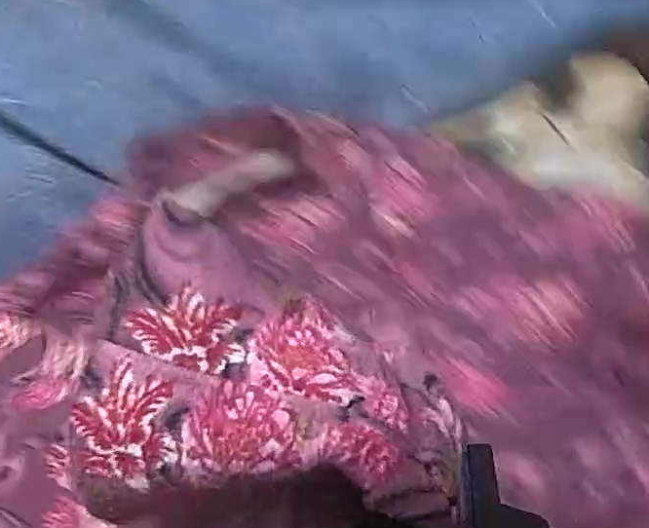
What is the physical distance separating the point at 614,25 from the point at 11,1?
52.7 cm

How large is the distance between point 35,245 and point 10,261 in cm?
2.1

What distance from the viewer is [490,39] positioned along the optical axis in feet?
1.555

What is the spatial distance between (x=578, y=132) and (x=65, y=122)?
389mm

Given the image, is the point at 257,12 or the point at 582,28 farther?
the point at 582,28

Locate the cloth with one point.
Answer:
(225, 392)

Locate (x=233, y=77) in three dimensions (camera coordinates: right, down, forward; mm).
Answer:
(-68, -132, 414)

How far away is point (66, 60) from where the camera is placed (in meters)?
0.371

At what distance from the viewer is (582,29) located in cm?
49.9

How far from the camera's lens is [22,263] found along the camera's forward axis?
1.214 ft

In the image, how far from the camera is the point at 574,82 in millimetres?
487

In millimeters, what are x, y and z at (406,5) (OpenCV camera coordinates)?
(58, -210, 454)

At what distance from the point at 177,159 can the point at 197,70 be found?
0.077 m

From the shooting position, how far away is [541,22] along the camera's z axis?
487 millimetres

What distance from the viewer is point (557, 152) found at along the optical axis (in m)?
0.435

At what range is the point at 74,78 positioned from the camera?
375 millimetres
